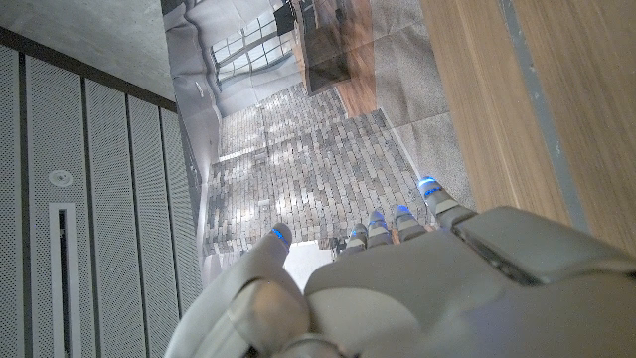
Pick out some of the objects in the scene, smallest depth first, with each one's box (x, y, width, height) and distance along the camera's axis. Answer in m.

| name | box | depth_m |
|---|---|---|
| brown wooden panel | [421, 0, 149, 225] | 0.290 |
| perforated grey metal panel | [86, 81, 60, 276] | 1.088 |
| perforated grey metal panel | [129, 96, 50, 261] | 1.227 |
| perforated grey metal panel | [161, 109, 41, 204] | 1.446 |

